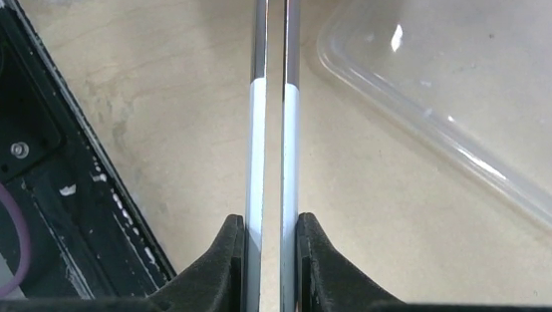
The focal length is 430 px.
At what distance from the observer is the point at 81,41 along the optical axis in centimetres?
35.9

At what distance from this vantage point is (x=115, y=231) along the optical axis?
34.2cm

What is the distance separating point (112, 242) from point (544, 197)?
330mm

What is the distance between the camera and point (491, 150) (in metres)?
0.32

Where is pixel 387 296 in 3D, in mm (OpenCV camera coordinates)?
(21, 26, 78)

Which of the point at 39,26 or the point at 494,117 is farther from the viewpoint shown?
the point at 39,26

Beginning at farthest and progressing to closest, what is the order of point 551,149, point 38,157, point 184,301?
point 38,157 → point 551,149 → point 184,301

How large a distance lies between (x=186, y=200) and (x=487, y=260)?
0.759 ft

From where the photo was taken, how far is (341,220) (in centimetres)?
32.5

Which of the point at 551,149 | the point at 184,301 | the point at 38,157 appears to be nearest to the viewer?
the point at 184,301

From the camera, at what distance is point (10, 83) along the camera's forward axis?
1.150ft

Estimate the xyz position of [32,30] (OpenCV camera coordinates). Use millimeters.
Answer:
(-208, -107, 370)

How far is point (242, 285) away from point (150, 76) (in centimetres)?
29.5

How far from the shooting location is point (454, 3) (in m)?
0.33

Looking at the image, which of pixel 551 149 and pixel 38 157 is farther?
pixel 38 157

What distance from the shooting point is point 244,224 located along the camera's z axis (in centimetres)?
12.7

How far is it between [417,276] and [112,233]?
24.0cm

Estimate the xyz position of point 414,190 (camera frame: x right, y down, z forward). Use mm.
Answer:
(104, 26, 320)

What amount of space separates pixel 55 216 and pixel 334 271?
0.32m

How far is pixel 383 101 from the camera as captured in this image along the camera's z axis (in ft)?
1.07

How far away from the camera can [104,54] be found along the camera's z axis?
35.6 centimetres
